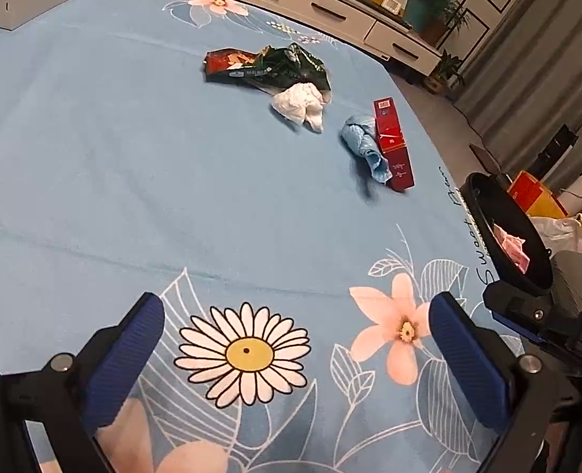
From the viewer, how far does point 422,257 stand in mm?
275

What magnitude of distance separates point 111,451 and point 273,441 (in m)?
0.080

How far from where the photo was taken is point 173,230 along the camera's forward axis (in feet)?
0.606

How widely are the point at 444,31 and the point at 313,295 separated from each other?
2509mm

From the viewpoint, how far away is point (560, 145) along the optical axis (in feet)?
4.368

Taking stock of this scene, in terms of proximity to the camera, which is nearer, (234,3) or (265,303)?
(265,303)

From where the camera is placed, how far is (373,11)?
156.7cm

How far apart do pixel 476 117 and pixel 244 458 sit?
111.47 inches

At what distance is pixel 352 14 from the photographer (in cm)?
158.0

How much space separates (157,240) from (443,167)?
15.21 inches

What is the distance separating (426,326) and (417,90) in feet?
7.630

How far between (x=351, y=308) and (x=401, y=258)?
77 mm

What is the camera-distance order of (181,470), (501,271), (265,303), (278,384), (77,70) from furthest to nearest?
(501,271)
(77,70)
(265,303)
(278,384)
(181,470)

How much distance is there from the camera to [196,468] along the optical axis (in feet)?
0.391

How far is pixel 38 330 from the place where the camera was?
0.387 feet

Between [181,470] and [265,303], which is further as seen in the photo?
[265,303]

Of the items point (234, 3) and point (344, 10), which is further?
point (344, 10)

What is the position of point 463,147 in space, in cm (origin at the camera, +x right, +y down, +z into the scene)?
(112.1, -55.3, 183.7)

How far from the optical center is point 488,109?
6.945ft

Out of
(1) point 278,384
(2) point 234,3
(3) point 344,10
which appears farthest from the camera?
(3) point 344,10

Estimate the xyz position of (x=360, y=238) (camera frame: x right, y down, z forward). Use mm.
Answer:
(55, 2, 252)

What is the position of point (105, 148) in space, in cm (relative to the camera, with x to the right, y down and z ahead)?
(-12.8, -5.7, 19.2)

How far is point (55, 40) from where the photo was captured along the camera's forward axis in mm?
221
